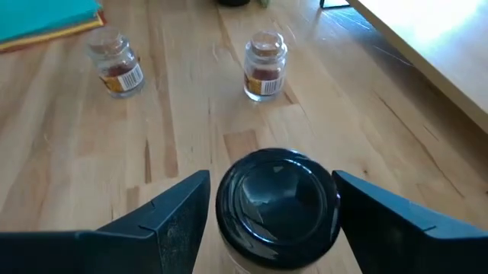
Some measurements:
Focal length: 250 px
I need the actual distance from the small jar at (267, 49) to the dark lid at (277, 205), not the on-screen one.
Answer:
Roughly 7 in.
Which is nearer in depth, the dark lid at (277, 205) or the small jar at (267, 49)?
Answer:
The dark lid.
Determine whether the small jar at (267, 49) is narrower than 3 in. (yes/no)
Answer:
Yes.
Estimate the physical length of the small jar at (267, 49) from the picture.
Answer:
Roughly 3 in.
